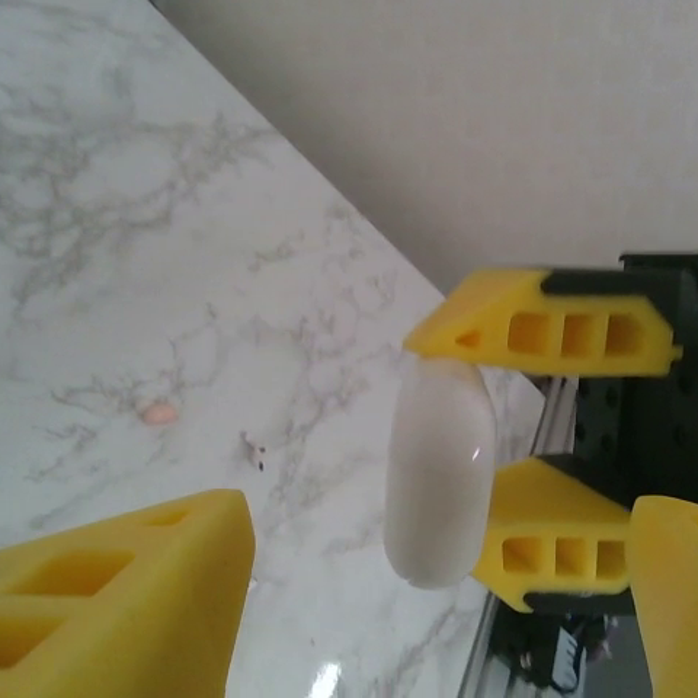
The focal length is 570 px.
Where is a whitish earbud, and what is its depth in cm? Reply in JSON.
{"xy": [442, 450], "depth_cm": 11.2}
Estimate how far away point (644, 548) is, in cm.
8.3
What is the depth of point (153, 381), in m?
0.42
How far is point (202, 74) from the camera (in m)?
0.64
